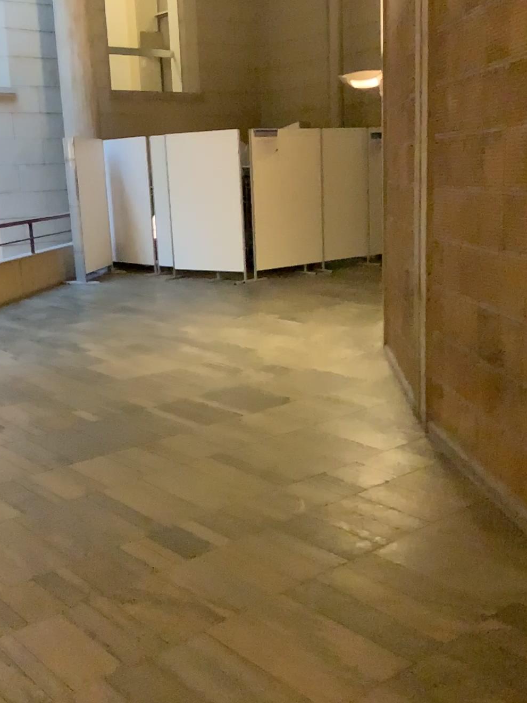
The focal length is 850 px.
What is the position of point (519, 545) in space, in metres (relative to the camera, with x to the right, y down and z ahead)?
(0.98, 0.75, 3.26)

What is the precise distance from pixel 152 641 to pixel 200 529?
84 cm

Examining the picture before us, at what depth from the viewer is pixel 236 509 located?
3727 millimetres

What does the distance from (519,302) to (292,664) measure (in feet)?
5.65

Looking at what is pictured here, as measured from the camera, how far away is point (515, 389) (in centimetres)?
348

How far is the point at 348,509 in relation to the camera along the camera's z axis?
12.1ft

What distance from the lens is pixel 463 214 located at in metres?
4.02

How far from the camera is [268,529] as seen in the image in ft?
11.5

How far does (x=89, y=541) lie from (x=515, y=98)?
8.00 ft

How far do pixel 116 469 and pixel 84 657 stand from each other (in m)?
1.68

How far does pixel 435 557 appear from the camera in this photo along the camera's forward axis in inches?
126

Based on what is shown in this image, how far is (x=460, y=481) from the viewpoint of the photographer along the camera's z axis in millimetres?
3996

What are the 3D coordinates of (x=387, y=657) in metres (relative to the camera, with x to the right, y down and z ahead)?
(0.38, 0.92, 2.56)

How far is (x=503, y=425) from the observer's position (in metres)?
3.63

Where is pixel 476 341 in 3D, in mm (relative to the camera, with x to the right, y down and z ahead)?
(987, -44, 3950)

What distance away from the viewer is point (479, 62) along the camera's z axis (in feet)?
12.0
